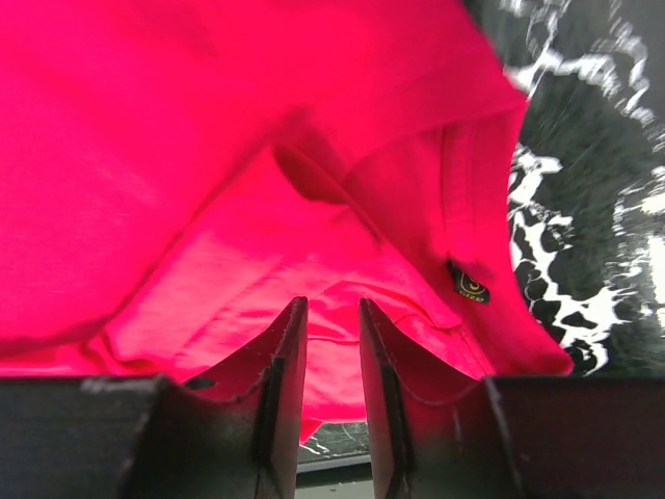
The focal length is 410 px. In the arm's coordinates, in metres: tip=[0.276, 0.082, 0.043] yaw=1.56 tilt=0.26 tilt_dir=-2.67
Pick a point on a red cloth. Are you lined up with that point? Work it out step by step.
Red cloth: at (215, 161)
Spot straight below the gripper: (339, 267)
Error right in the image ~ -0.047 m
Error up in the image ~ 0.041 m
Image right, in the arm's axes = (cos(yaw), sin(yaw)) = (cos(1.56), sin(1.56)) = (0.011, 1.000)
Image up, in the arm's axes = (-sin(yaw), cos(yaw)) = (-1.000, 0.011)
Move = error right * image right + error up * image up = -0.047 * (0.011, 1.000) + 0.041 * (-1.000, 0.011) = (-0.042, -0.047) m
New position = tip + move = (0.276, 0.082) + (-0.042, -0.047) = (0.234, 0.035) m
Distance to move = sqrt((-0.042)**2 + (-0.047)**2) = 0.063 m
Lined up (within 0.02 m)? 0.063 >= 0.02, so no
